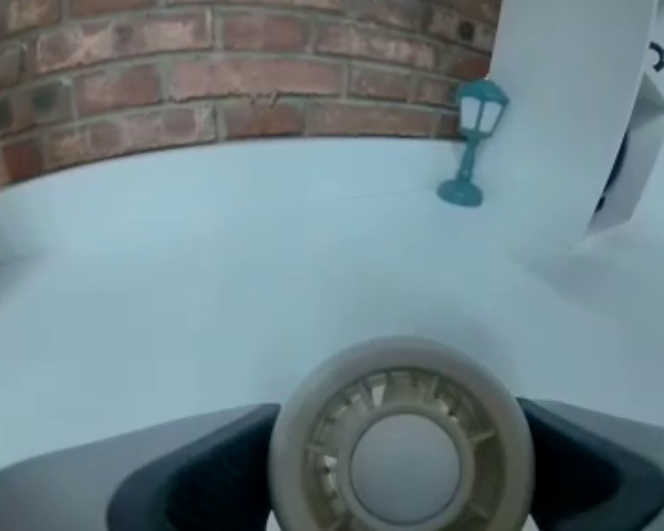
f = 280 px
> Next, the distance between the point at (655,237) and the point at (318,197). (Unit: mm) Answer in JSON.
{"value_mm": 681}
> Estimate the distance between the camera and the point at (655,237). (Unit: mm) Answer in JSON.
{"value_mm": 359}
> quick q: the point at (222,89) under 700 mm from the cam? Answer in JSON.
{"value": true}
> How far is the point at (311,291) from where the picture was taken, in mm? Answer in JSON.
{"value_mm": 257}
